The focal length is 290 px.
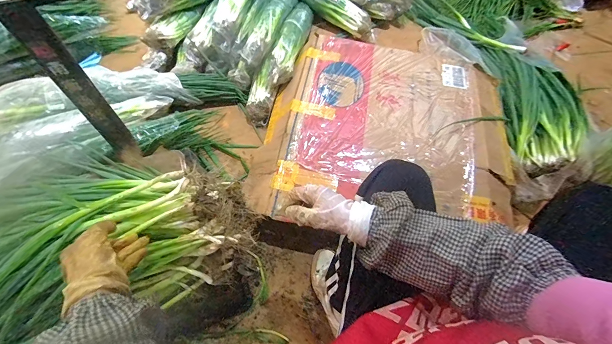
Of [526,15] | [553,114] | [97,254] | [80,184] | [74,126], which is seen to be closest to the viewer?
[97,254]

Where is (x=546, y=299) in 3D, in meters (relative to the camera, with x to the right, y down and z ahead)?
(0.240, 0.127, 0.294)

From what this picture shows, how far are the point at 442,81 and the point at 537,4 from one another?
0.95 m

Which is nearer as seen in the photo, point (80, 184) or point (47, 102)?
point (80, 184)

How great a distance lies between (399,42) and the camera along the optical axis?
1.43 meters

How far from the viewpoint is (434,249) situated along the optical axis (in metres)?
0.36

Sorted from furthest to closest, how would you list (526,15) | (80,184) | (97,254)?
1. (526,15)
2. (80,184)
3. (97,254)

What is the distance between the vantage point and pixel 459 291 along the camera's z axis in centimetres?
34.8

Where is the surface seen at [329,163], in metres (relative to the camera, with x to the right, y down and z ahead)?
(0.067, -0.024, 0.819)

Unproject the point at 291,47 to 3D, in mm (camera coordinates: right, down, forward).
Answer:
(-51, -440, 1039)

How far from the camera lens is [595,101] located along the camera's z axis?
1.21 meters

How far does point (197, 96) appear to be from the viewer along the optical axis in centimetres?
104.3

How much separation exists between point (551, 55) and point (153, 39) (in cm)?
167.4

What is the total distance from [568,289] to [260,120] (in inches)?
35.49

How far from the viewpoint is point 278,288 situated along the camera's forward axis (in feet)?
2.63

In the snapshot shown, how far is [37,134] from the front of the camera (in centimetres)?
85.1

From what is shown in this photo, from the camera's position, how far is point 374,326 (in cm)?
38.2

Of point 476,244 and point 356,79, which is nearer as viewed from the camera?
point 476,244

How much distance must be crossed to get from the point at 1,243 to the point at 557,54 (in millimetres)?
1953

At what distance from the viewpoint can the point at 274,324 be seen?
0.76 metres

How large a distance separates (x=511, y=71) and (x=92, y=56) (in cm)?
162.0

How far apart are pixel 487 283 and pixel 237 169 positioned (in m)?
0.79

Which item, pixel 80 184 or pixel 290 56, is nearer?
pixel 80 184
